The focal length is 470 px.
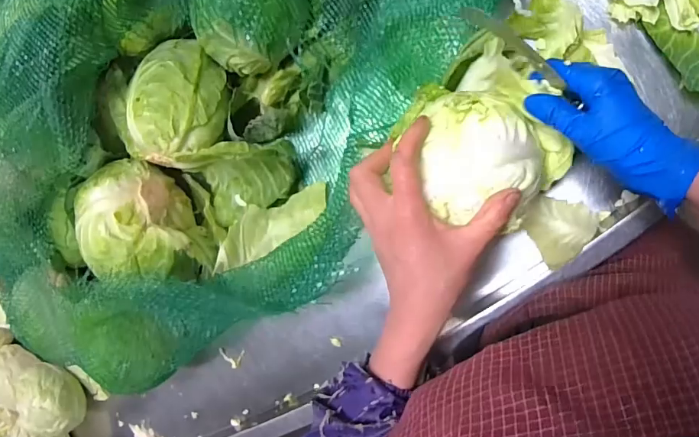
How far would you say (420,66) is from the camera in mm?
410

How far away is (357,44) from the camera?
0.417m

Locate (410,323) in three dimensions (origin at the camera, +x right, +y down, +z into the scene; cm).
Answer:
(4.1, 7.4, 32.3)

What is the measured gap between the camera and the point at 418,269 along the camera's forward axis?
0.321 meters

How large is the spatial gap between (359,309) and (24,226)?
355 mm

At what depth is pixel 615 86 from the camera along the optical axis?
27.9cm

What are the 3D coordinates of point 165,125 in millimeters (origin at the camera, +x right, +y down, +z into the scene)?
(-173, -80, 409)

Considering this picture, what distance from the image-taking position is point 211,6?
0.380 metres

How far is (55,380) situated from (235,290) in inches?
15.90

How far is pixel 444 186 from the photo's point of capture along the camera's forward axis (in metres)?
0.333

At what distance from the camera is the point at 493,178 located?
319 mm

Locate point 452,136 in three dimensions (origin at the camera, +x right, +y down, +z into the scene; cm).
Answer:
(7.4, -5.9, 32.8)

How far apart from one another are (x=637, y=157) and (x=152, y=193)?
0.422 meters

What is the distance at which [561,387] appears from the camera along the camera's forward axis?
206 mm

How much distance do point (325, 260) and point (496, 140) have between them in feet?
0.566

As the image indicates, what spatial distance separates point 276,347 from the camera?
1.686 feet

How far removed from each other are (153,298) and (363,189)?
0.709 feet
